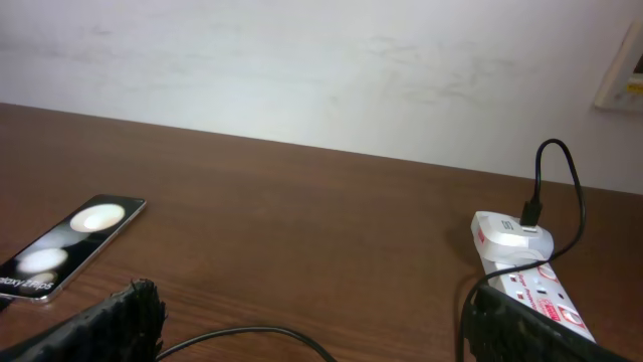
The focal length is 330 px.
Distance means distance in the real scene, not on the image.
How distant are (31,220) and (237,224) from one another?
0.241 meters

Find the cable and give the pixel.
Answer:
[252, 329]

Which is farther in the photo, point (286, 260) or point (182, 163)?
point (182, 163)

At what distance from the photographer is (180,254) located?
0.353 m

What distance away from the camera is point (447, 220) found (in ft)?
1.488

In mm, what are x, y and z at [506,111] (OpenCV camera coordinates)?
(318, -116, 548)

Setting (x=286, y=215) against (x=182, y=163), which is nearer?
(x=286, y=215)

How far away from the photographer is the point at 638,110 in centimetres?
50.4

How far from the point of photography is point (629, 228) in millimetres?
469

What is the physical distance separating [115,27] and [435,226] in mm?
664

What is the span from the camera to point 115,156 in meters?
0.546

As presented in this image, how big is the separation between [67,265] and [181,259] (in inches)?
4.15

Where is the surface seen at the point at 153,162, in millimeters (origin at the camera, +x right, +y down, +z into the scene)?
(-274, -29, 538)

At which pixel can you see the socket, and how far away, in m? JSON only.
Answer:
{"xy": [539, 292], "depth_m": 0.308}

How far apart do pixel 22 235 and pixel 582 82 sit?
0.791 meters

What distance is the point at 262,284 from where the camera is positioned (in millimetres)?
326

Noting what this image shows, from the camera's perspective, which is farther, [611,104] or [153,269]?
[611,104]

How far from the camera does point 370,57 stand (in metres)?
0.550

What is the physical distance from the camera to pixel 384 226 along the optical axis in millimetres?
427
